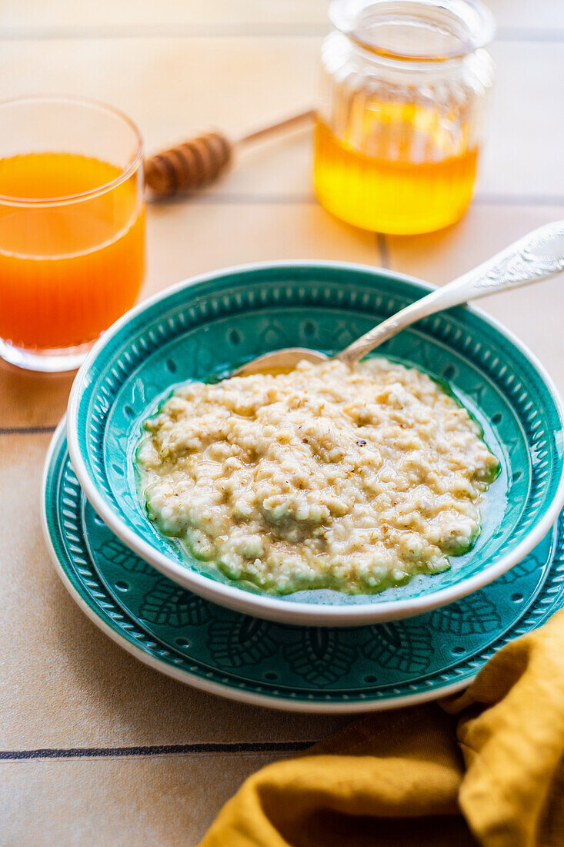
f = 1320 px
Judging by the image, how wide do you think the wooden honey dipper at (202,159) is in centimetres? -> 2.2 cm.
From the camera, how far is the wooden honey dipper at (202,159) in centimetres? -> 61.7 cm.
